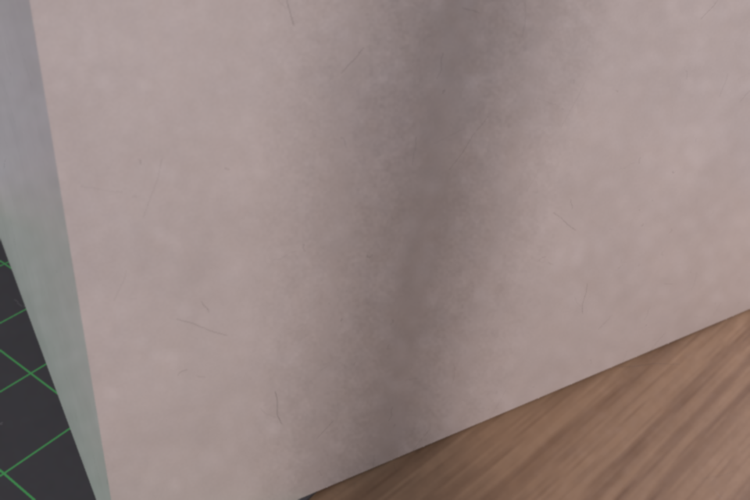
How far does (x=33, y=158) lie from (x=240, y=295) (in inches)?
2.78

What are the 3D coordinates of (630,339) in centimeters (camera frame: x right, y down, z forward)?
(12.7, 4.4, 39.4)

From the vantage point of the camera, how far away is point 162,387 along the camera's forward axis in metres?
0.247

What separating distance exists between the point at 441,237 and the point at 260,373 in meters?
0.078

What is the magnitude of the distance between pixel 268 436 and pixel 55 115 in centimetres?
14.8

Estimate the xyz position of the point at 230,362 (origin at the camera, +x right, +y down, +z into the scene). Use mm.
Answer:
(-47, 37, 257)

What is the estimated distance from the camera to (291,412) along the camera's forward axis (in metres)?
0.287

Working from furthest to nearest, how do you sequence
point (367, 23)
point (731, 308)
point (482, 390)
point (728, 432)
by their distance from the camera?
point (731, 308)
point (728, 432)
point (482, 390)
point (367, 23)

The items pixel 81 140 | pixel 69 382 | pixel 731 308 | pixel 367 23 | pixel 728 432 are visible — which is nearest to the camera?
pixel 81 140

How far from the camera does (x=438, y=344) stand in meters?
0.312

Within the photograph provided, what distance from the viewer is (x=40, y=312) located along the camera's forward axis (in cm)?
32.9

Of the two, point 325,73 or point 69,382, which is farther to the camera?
point 69,382

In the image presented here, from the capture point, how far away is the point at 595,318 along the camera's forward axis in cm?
36.5

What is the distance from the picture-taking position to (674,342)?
423mm

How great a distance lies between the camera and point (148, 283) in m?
0.223

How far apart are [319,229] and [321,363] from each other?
58 millimetres

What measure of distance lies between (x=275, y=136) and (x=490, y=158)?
8.3 centimetres

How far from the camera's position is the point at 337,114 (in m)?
0.225

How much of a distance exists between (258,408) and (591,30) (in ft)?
0.557

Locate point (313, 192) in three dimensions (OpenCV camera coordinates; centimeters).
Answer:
(-1.8, -1.7, 23.6)

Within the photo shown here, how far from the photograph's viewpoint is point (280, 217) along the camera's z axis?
235 mm

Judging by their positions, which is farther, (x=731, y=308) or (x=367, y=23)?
(x=731, y=308)

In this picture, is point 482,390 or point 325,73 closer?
point 325,73
